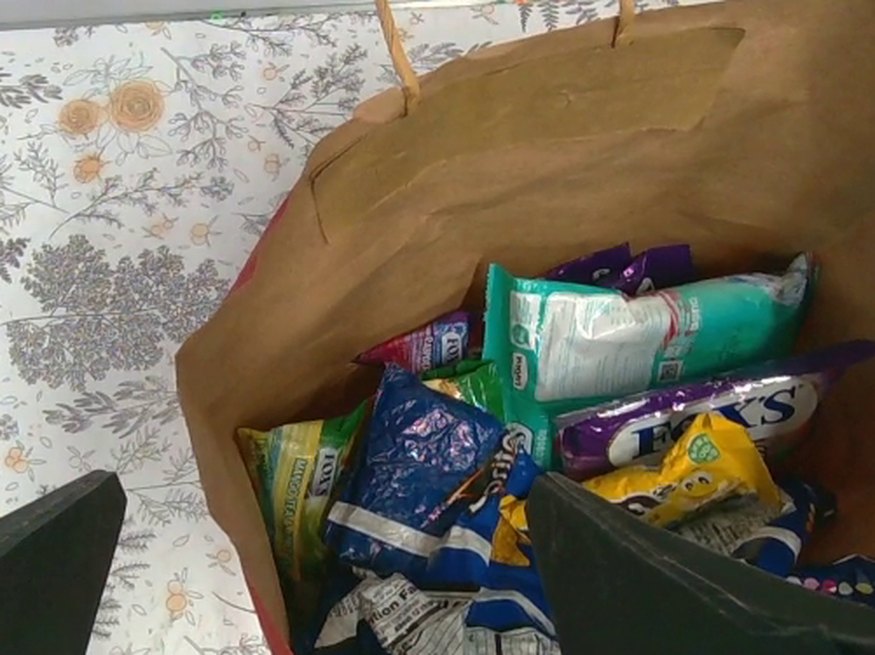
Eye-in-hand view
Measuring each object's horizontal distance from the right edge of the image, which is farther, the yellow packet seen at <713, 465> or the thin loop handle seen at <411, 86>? the thin loop handle
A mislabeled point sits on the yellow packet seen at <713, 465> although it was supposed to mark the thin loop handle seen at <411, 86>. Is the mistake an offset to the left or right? right
